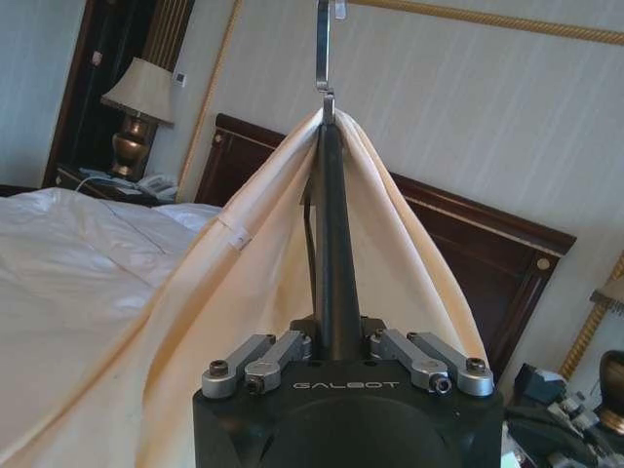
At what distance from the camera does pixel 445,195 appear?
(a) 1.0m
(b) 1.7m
b
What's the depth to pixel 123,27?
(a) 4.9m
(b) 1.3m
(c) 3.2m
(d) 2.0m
c
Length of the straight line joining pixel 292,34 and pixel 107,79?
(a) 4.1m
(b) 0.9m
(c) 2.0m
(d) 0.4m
c
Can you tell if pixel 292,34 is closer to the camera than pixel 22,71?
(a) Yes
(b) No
a
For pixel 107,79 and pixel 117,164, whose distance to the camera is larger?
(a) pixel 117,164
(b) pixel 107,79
b
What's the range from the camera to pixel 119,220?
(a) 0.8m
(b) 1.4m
b
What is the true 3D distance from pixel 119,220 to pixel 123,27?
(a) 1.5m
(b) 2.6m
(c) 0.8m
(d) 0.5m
b
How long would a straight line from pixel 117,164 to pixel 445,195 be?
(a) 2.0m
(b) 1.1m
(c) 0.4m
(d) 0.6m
a
